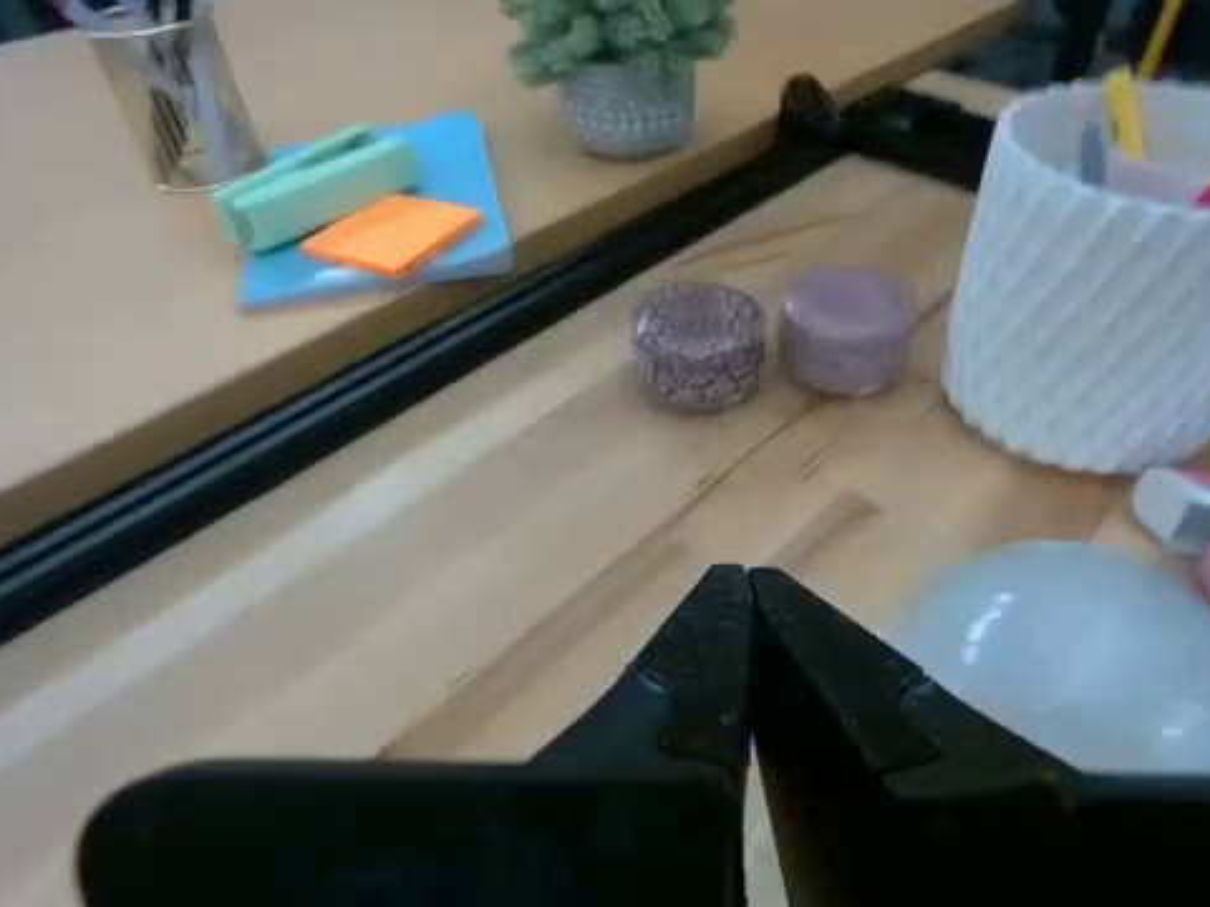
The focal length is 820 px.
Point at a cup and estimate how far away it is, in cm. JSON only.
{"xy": [1128, 285], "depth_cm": 28.3}
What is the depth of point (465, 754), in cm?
26.4
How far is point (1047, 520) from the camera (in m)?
0.327
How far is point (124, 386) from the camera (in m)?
0.405
